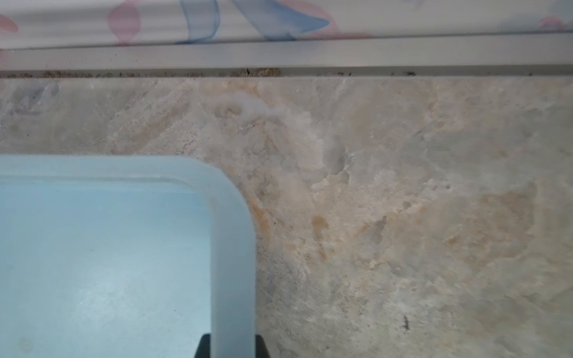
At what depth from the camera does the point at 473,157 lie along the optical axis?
0.586 feet

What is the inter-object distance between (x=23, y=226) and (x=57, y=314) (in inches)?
1.97

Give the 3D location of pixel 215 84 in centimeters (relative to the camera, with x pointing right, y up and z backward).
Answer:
(-5.2, 6.4, -19.1)

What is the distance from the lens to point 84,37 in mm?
199

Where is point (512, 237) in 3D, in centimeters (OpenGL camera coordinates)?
(12.6, -3.2, -16.9)

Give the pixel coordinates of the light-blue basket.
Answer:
(233, 249)

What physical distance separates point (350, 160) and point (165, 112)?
0.135 metres

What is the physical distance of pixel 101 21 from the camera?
190 millimetres

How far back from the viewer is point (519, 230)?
0.170 m

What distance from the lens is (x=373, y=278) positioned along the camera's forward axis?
166mm

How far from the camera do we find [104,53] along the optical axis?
201mm

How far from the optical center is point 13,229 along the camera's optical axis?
0.413 ft

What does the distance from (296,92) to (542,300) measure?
0.181m

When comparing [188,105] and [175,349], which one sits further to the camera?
[188,105]

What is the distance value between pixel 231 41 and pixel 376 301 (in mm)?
190

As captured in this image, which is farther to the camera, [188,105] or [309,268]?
[188,105]

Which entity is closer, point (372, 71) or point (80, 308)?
point (80, 308)

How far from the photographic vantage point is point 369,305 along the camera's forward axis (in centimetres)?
16.4
